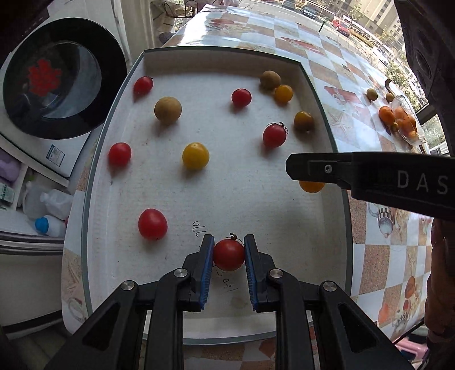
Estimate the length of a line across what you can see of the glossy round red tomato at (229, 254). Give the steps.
True span ≈ 2.3 cm
Endpoints: (219, 241), (239, 268)
Span in the image = √((239 - 219)² + (268 - 241)²) = 34 px
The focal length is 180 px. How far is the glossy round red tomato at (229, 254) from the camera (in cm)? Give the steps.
Depth = focal length × true span / span in the image = 180 × 2.3 / 34 = 12.2 cm
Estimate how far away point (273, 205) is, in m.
0.15
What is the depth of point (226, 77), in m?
0.18
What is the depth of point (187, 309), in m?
0.07
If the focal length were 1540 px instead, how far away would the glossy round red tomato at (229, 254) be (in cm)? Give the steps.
Depth = focal length × true span / span in the image = 1540 × 2.3 / 34 = 104.2 cm
